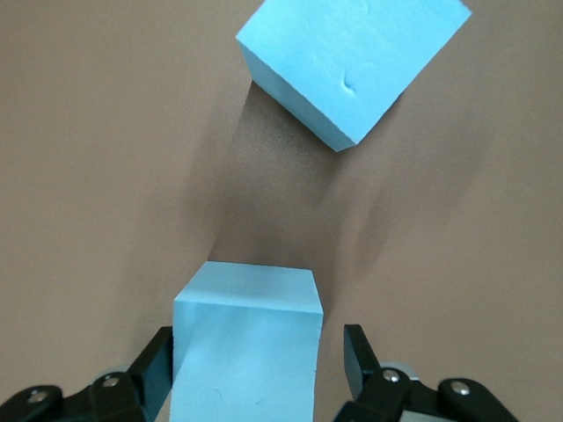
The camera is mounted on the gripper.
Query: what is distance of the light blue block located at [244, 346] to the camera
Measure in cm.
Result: The light blue block located at [244, 346] sits about 13.4 cm away.
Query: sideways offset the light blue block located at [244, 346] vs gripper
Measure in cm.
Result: Around 0.5 cm left.
